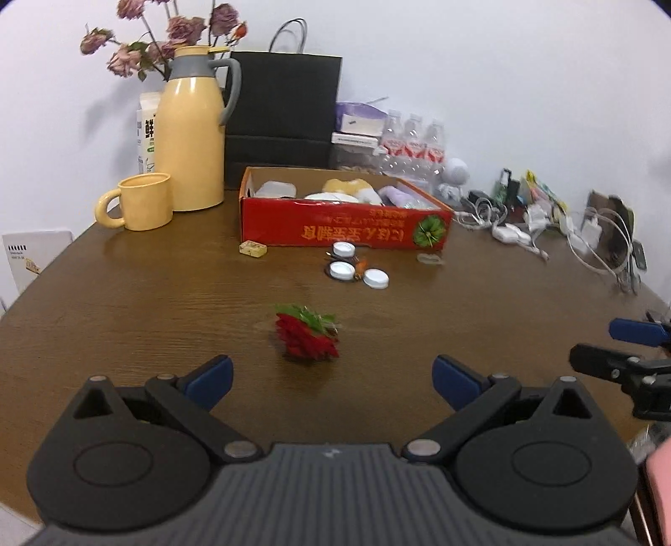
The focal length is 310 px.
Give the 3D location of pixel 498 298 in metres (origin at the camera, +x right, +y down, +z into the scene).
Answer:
(0.227, 0.024, 0.390)

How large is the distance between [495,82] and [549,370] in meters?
0.82

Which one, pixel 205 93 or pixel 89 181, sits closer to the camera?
pixel 205 93

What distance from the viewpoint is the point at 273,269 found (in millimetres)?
379

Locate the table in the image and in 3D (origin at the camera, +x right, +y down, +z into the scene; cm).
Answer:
(461, 318), at (14.6, 4.3, 33.7)

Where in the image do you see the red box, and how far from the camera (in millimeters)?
[344, 221], 431 millimeters

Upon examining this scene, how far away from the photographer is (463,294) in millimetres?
387

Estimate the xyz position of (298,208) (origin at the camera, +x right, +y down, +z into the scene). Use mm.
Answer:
(-46, -96, 407)

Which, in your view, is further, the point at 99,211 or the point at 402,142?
the point at 402,142

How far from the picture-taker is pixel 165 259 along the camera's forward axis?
14.50 inches

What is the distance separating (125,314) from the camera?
270mm

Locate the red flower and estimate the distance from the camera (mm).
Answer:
(308,336), 236 mm

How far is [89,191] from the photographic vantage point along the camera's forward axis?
26.98 inches

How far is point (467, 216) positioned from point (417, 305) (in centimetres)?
45.5

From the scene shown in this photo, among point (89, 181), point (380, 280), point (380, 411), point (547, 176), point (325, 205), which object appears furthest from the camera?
point (547, 176)

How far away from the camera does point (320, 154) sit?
0.65m

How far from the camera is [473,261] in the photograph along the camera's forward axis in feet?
1.59

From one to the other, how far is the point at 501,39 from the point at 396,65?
36.4 cm

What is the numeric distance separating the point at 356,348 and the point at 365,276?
0.389ft

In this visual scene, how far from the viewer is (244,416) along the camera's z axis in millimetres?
203
